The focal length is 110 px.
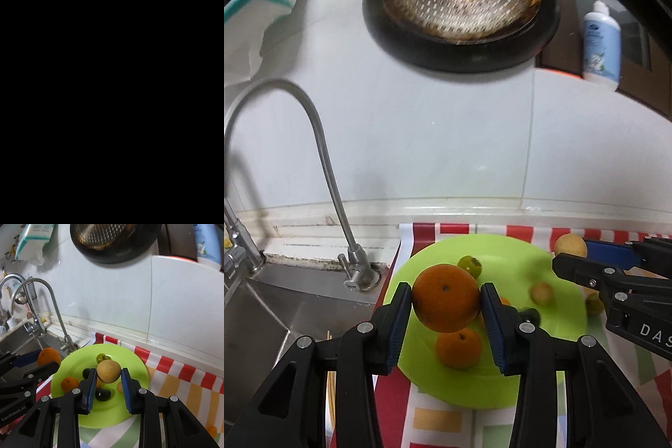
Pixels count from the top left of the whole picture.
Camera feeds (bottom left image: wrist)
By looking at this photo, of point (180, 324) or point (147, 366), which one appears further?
point (147, 366)

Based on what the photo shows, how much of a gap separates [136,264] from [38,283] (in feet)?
1.780

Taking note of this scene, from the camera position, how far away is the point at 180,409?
0.049m

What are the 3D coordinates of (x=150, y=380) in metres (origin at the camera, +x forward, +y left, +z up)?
(0.217, -0.089, -0.100)

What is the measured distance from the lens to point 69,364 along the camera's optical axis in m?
0.258

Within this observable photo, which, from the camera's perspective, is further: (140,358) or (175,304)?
(140,358)

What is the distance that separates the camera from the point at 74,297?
1.114 ft

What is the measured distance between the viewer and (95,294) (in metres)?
0.284

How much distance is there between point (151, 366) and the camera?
0.248 m

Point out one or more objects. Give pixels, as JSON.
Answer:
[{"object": "bottle", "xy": [208, 244]}, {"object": "green plate", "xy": [124, 410]}]

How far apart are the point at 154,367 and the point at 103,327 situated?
0.615ft

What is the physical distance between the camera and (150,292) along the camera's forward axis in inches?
7.88

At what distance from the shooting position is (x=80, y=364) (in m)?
0.264

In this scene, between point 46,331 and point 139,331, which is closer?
point 139,331

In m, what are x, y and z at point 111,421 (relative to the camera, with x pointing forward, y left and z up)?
(0.136, -0.001, -0.144)

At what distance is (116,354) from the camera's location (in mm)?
275

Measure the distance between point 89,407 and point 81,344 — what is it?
30.1 centimetres

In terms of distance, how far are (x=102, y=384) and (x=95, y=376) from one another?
0.421 feet
